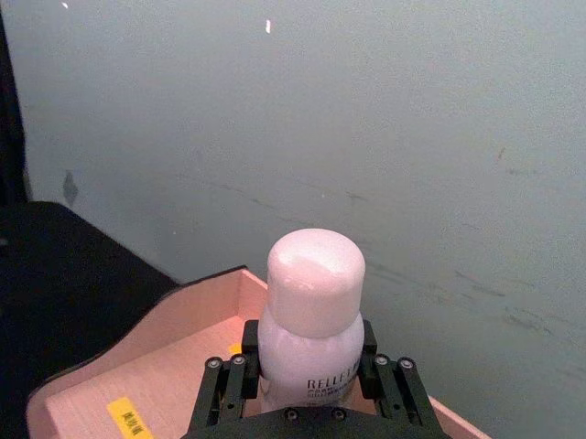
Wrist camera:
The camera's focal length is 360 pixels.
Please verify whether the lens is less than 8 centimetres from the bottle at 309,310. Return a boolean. false
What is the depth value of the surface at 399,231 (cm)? 32.3 centimetres
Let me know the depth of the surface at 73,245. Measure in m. 0.619 metres
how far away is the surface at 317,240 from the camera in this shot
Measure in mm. 128 millimetres
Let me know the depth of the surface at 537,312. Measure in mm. 270 millimetres
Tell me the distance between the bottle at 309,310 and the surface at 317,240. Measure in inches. 1.0 inches
